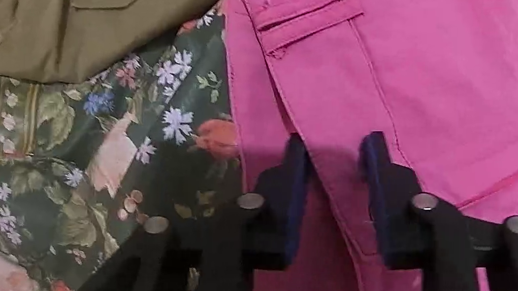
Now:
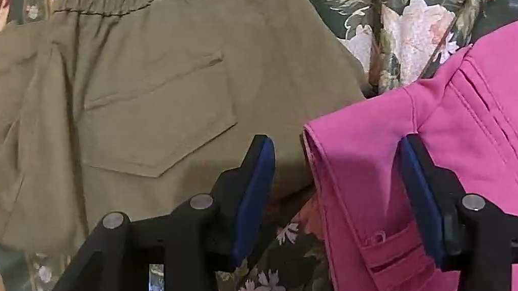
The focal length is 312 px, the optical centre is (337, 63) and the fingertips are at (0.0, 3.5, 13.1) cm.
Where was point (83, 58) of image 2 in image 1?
out of view
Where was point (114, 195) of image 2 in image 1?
[90, 29]
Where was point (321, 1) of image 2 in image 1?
out of view
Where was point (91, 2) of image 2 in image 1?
out of view
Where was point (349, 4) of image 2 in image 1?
out of view
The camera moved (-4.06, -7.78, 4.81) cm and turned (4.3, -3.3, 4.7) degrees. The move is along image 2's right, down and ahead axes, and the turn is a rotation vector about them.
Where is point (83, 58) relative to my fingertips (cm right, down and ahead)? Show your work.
In image 1: out of view, so can't triangulate
Depth by eye ≈ 16.4 cm
Right of the camera ≈ -17.7 cm
Down from the camera ≈ -0.4 cm
Offset = (right, down, depth) - fingertips = (-17.7, -0.4, 16.4) - (0.0, 3.5, 13.1) = (-17.7, -3.9, 3.3) cm
Is that point where the fingertips would close? no
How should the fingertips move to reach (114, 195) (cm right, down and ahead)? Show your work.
In image 1: (90, 29)
Lens distortion: too large to triangulate
Depth by eye ≈ 14.1 cm
Right of the camera ≈ -13.5 cm
Down from the camera ≈ 8.0 cm
Offset = (right, down, depth) - fingertips = (-13.5, 8.0, 14.1) - (0.0, 3.5, 13.1) = (-13.5, 4.5, 1.0) cm
Is that point where the fingertips would close? no
